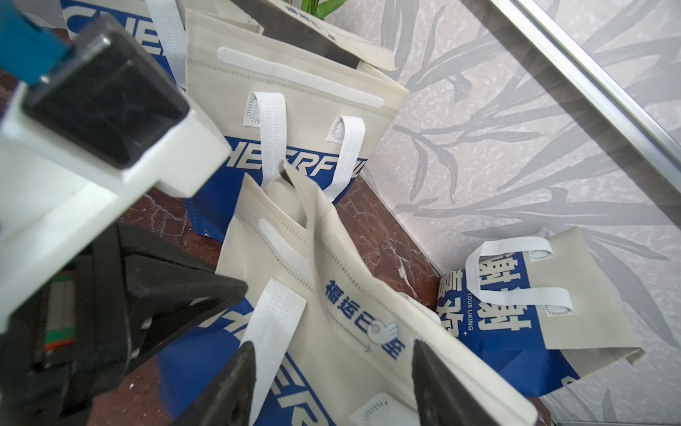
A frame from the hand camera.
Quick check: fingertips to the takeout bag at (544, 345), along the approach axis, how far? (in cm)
About 14 centimetres.
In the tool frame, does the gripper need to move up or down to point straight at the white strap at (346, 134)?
You'd move up.
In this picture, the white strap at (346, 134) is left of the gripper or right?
Confirmed: right.
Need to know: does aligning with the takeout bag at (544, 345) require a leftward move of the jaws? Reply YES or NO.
NO
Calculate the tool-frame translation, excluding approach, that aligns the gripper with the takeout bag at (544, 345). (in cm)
Move the gripper 27 centimetres right and 18 centimetres down.
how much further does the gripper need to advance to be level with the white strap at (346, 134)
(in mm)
182 millimetres from the fingertips.
